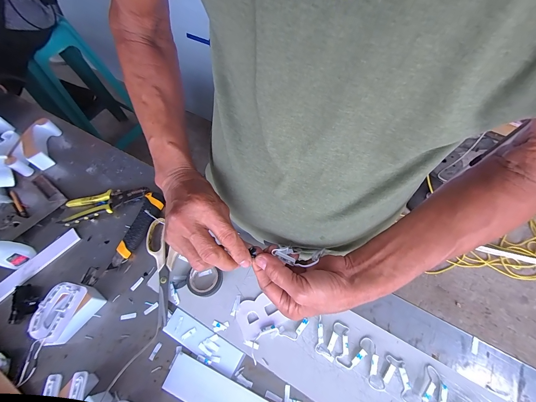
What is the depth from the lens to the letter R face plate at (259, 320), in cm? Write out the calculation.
Edge pixels: (243, 338), (283, 315)
Real size across the view ≈ 7.7 cm
Size in pixels = √((283 - 243)² + (338 - 315)²) = 46 px
Focal length ≈ 240 px
Depth = focal length × real size / size in pixels = 240 × 7.7 / 46 = 40.2 cm
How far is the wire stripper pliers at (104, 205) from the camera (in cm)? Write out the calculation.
Edge pixels: (60, 220), (145, 195)
Real size across the view ≈ 18.2 cm
Size in pixels = √((145 - 60)² + (220 - 195)²) = 89 px
Depth = focal length × real size / size in pixels = 240 × 18.2 / 89 = 49.1 cm
